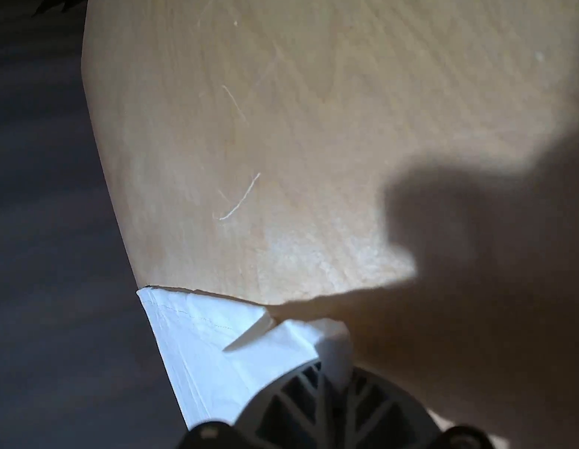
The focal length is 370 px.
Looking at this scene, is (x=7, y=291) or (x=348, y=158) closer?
(x=348, y=158)

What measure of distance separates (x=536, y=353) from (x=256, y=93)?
0.12 m

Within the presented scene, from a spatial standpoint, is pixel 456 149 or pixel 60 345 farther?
pixel 60 345

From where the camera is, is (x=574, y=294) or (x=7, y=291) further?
(x=7, y=291)

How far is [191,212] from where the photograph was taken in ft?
0.76

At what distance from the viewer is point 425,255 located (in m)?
0.09

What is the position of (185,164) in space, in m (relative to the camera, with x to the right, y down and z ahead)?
(-0.061, -0.035, 0.219)

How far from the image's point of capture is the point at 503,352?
0.07 meters

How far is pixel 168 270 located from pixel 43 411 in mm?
840

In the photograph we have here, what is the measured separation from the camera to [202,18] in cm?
15.7

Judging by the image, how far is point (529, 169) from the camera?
61 mm

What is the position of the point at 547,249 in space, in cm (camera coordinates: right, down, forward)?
(4.8, 0.4, 6.0)

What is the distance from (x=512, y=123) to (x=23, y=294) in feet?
3.52

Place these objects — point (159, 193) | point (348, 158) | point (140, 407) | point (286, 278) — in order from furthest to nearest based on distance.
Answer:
point (140, 407)
point (159, 193)
point (286, 278)
point (348, 158)

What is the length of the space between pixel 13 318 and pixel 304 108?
1029 millimetres

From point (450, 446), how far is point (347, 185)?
7.1cm

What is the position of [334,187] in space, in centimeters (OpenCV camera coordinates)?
(1.3, -1.1, 10.9)

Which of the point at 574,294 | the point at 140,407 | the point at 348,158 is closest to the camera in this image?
the point at 574,294

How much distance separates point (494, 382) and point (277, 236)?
0.309 ft

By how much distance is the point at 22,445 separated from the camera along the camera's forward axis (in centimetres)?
79.6

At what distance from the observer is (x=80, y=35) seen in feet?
3.21

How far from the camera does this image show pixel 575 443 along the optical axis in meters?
0.06

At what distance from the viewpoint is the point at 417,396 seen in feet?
0.32
